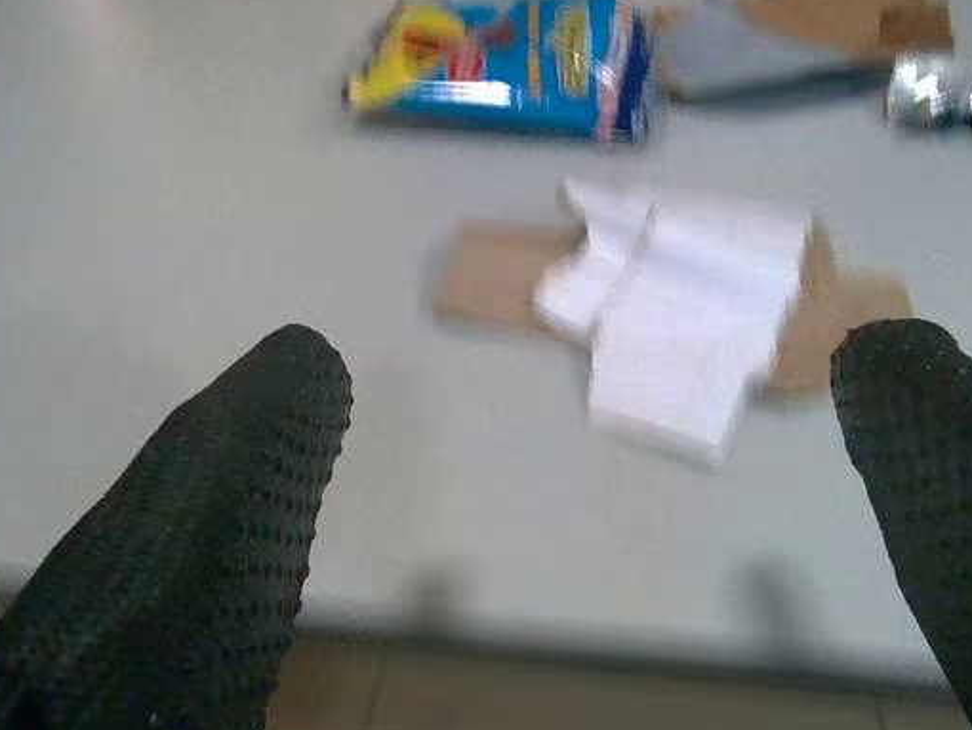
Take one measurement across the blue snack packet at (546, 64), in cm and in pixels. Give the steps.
Actual span: about 13.8 cm
Edges: (361, 64), (648, 64)
Span in the image = 648 - 361 = 287 px
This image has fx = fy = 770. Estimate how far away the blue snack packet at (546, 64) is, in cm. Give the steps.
Depth = focal length * actual span / span in the image = 770 * 13.8 / 287 = 37.0 cm
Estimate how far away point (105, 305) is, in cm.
26.9
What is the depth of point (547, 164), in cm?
35.0
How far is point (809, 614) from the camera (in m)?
0.184
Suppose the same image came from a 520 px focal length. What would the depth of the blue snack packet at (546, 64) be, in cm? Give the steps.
Depth = focal length * actual span / span in the image = 520 * 13.8 / 287 = 25.0 cm
